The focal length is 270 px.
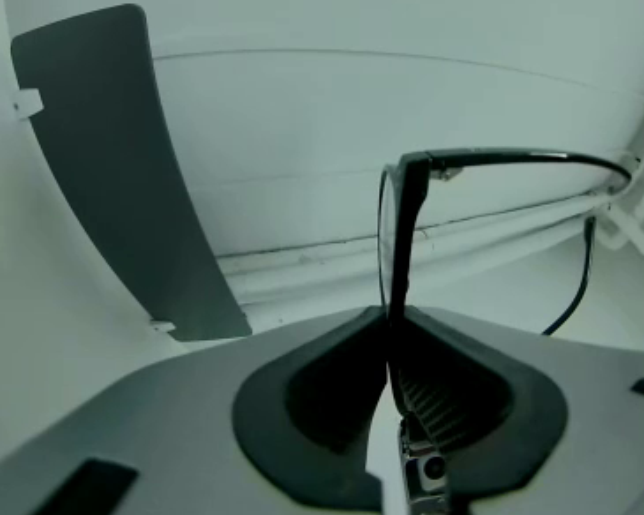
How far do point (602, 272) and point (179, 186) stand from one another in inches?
75.80

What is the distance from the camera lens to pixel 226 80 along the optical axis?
1.300 feet

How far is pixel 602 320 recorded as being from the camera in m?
0.921

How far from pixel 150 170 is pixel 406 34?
0.496 metres

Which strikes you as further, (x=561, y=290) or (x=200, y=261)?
(x=561, y=290)

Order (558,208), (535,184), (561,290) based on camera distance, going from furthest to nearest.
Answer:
(561,290), (558,208), (535,184)

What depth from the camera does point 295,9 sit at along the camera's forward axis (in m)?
0.314

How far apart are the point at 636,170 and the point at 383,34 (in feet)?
5.099

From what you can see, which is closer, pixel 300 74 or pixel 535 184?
pixel 300 74

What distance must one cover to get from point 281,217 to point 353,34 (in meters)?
0.443

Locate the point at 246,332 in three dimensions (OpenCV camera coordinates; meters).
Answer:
(-0.224, 0.223, 0.825)

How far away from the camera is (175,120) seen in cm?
44.2

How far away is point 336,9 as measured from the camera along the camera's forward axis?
316mm

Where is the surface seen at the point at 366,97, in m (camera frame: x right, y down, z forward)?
(0.075, -0.307, 0.449)

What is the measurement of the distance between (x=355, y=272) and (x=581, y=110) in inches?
36.17

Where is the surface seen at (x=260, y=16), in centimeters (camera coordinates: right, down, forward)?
(-12.3, -36.4, 31.9)

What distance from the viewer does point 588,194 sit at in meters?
0.887

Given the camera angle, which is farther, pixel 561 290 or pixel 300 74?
pixel 561 290

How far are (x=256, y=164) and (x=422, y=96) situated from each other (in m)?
0.381

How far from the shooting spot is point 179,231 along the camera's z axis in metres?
0.494

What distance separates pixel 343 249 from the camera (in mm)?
746

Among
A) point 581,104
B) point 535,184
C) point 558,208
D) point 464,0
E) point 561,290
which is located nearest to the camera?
point 464,0

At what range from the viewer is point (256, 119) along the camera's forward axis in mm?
461
